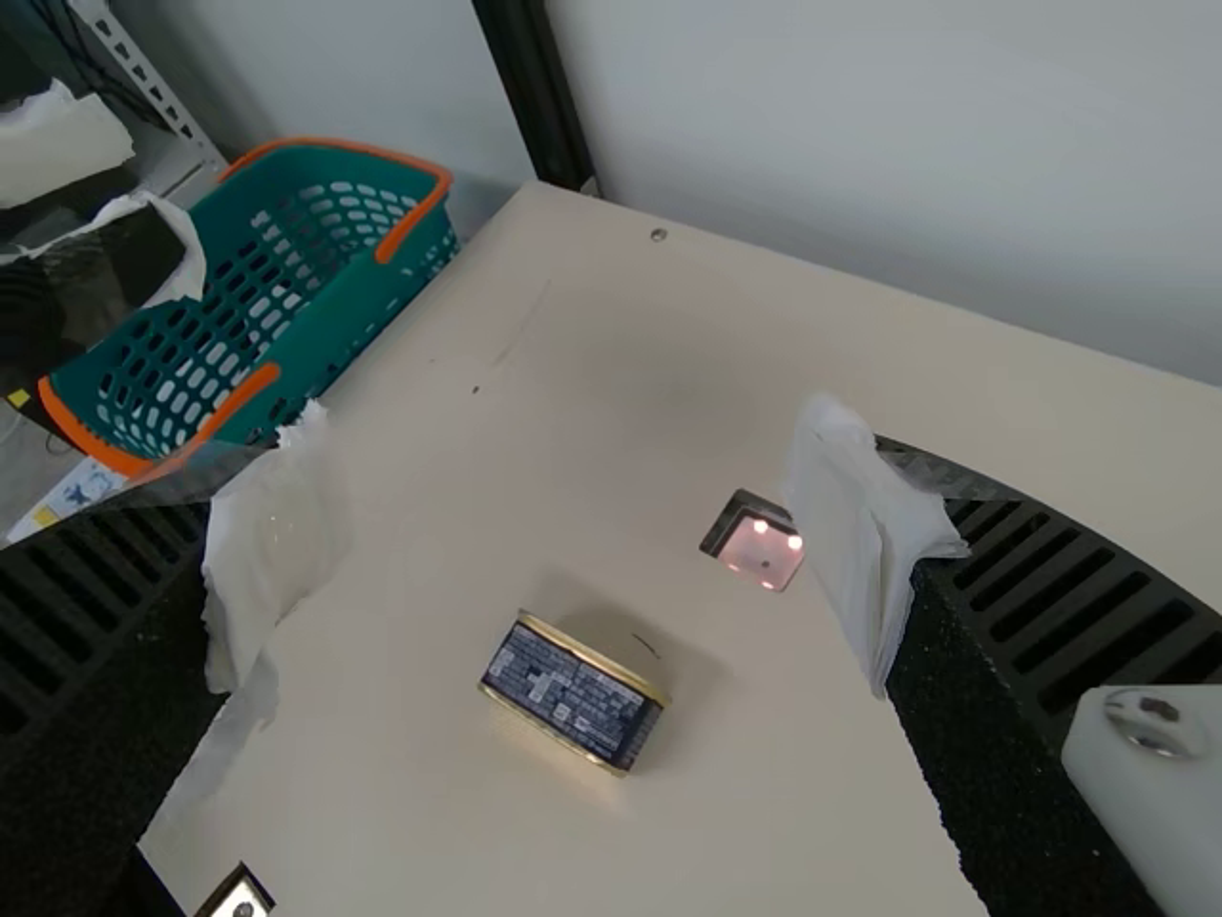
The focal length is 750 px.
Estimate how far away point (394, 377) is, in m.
0.633
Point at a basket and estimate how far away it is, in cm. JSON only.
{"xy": [325, 234], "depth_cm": 84.7}
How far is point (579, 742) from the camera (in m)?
0.391
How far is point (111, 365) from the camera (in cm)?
71.9
